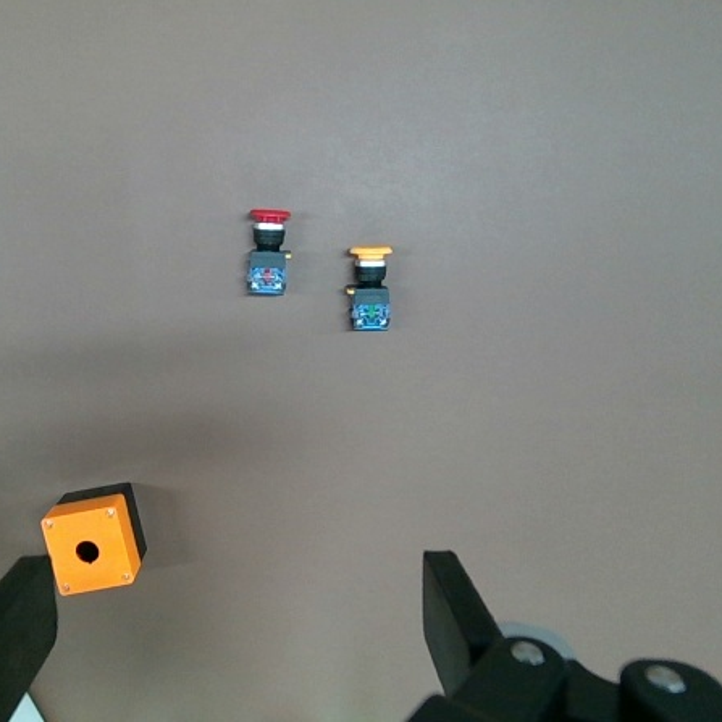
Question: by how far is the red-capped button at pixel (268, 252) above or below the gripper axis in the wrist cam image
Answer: 3.5 in up

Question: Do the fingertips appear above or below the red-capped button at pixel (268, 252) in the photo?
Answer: below

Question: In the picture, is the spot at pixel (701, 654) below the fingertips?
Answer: yes

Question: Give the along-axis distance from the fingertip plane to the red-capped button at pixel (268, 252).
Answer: 16.5 in

